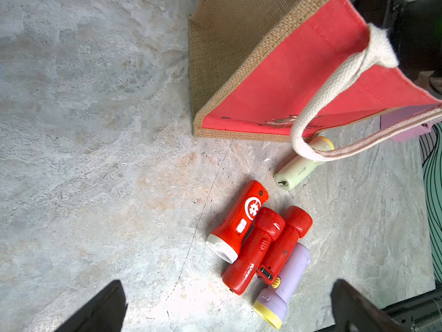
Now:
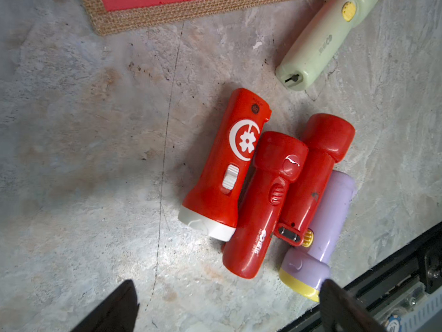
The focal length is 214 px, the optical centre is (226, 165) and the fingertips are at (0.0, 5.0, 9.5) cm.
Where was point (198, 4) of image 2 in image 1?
[242, 134]
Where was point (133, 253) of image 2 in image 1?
[172, 257]
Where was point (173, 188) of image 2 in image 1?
[204, 224]
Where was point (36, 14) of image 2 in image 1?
[170, 120]
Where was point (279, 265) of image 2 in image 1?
[254, 300]
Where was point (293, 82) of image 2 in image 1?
[282, 184]
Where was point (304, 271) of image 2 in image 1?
[272, 303]
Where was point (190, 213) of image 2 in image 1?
[216, 238]
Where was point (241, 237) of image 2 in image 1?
[238, 266]
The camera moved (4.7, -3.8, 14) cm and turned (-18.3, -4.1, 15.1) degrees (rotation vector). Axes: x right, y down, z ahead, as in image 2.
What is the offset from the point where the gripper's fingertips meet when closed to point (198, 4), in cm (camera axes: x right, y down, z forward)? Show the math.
Match in image 1: (242, 134)
Lens distortion: small, but non-square pixels can throw off triangulation
Depth ~ 18.1 cm
Right of the camera ~ -2.4 cm
Down from the camera ~ -12.8 cm
From the fingertips = (right, down, depth) - fingertips = (-2.4, -12.8, 18.1) - (0.0, 5.0, 9.5) = (-2.4, -17.8, 8.6) cm
Would the fingertips close on that exact spot? no
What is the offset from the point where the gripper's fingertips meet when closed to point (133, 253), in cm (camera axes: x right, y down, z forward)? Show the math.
Match in image 1: (172, 257)
Lens distortion: small
With the camera's turn undone = (172, 257) rotated by (18.3, 4.1, -15.1) degrees = (207, 191)
Parallax in x = 207 - 133 = 74 px
Pixels from centre = 207 - 226 = -19 px
Depth = (focal length * move right - pixels from centre * move ahead) / parallax = (214 * 4.7 - (-19) * 14) / 74 = (1005.8 - (-266)) / 74 = 1271.8 / 74 = 17.2 cm
Right of the camera ~ -7.5 cm
Down from the camera ~ 6.6 cm
From the fingertips = (right, down, depth) - fingertips = (-7.5, 6.6, 17.2) - (0.0, 5.0, 9.5) = (-7.5, 1.6, 7.7) cm
Would the fingertips close on that exact spot? no
